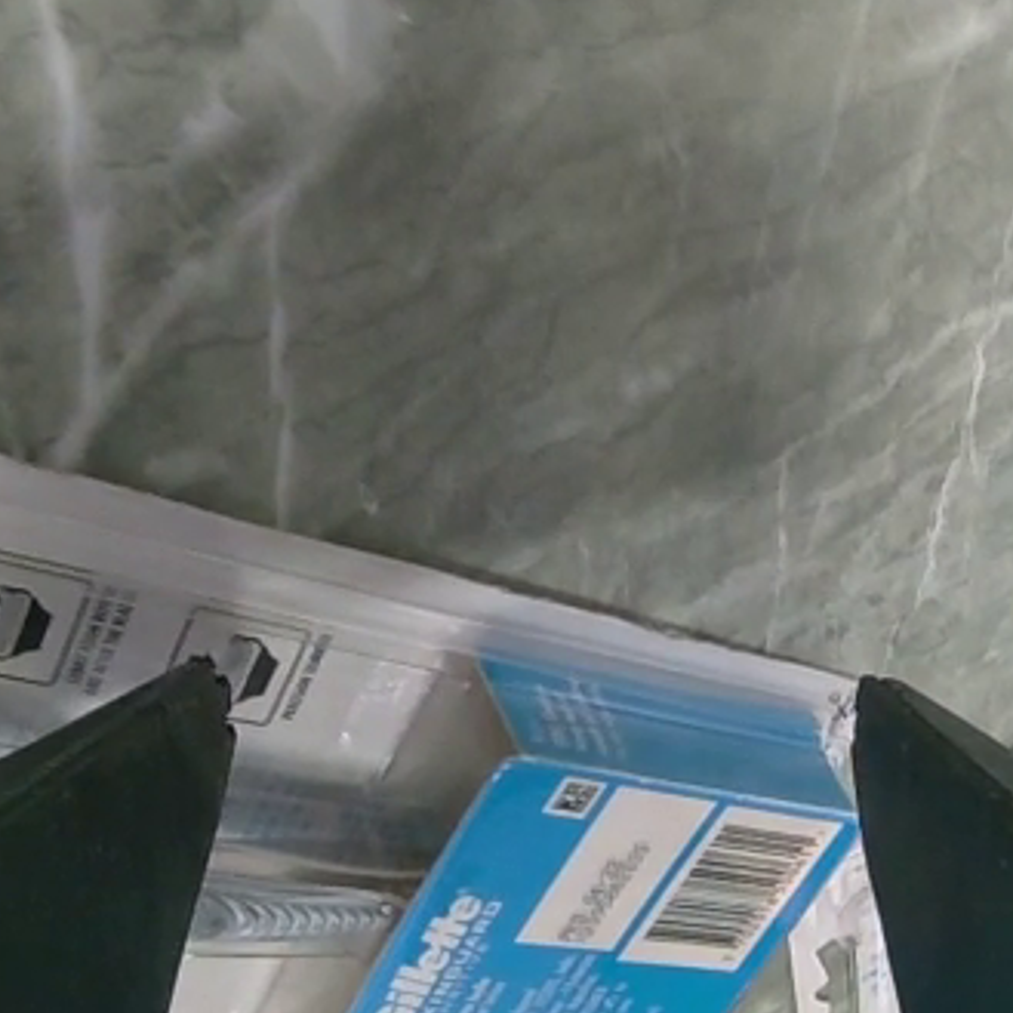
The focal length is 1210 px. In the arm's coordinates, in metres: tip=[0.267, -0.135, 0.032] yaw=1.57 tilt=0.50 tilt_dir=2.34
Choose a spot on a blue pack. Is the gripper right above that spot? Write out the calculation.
Blue pack: pixel (635, 857)
Spot straight below the gripper: (485, 601)
Error right in the picture ≈ 0.016 m
Error up in the picture ≈ -0.037 m
Picture right, in the arm's axes = (cos(yaw), sin(yaw)) = (cos(1.57), sin(1.57)) = (0.001, 1.000)
Picture up, in the arm's axes = (-sin(yaw), cos(yaw)) = (-1.000, 0.001)
Move = error right * picture right + error up * picture up = 0.016 * (0.001, 1.000) + (-0.037) * (-1.000, 0.001) = (0.037, 0.016) m
New position = tip + move = (0.267, -0.135) + (0.037, 0.016) = (0.304, -0.119) m
Length of the move = sqrt(0.037^2 + 0.016^2) = 0.040 m
Lined up (within 0.02 m)? 0.040 >= 0.02, so no
